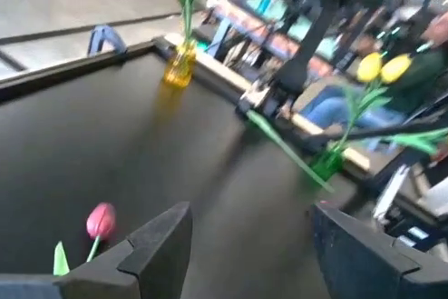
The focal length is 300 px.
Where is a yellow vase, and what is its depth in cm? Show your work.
Position in the image: (180, 66)
Endpoints: (174, 84), (189, 40)
Apparent size = sqrt((189 - 174)^2 + (84 - 40)^2) = 46 px
Actual size ≈ 10.9 cm
Depth = focal length * actual size / apparent size = 300 * 10.9 / 46 = 71.1 cm
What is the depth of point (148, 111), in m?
0.608
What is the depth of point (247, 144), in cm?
68.6
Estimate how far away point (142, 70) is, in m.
0.715
